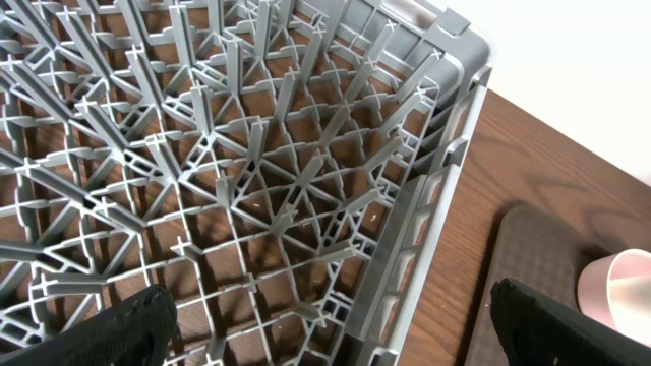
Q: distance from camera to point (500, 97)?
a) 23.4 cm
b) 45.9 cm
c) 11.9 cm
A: b
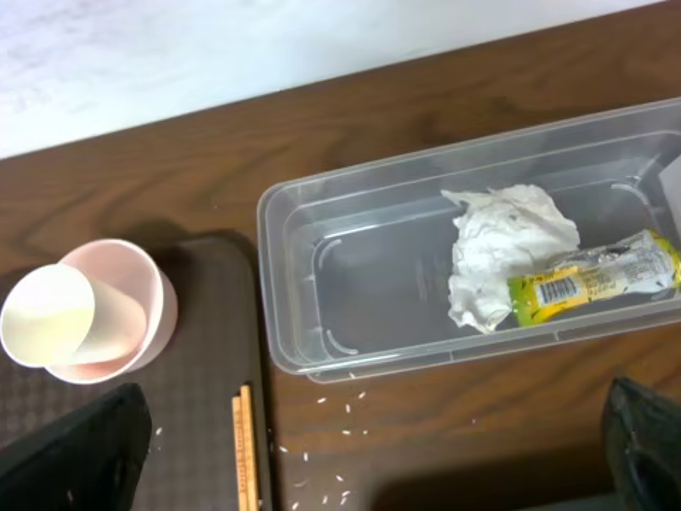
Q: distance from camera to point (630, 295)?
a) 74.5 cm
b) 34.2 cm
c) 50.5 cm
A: b
